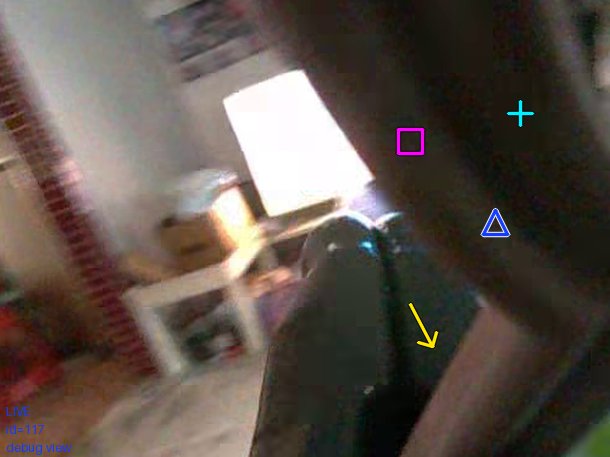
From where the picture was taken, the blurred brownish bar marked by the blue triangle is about 51 mm away.
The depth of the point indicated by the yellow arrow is 66 mm.
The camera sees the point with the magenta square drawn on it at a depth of 51 mm.
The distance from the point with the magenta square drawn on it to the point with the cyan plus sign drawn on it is 11 mm.
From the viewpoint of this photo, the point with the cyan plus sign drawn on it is 48 mm away.
